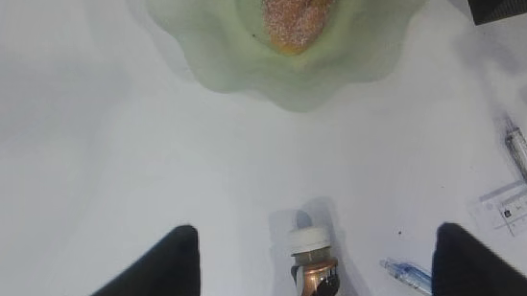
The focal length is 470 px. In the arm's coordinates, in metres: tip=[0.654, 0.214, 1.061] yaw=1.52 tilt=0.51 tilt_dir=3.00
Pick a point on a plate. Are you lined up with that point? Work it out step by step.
Plate: at (231, 54)
Going straight down, the gripper lands at: (295, 215)
Error right in the image ≈ -0.056 m
Error up in the image ≈ 0.136 m
Image right, in the arm's axes = (cos(yaw), sin(yaw)) = (cos(1.52), sin(1.52)) = (0.051, 0.999)
Image up, in the arm's axes = (-sin(yaw), cos(yaw)) = (-0.999, 0.051)
Move = error right × image right + error up × image up = -0.056 × (0.051, 0.999) + 0.136 × (-0.999, 0.051) = (-0.139, -0.049) m
New position = tip + move = (0.654, 0.214) + (-0.139, -0.049) = (0.515, 0.165) m
Length of the move = √((-0.139)² + (-0.049)²) = 0.147 m
Lined up (within 0.02 m)? 0.147 ≥ 0.02, so no
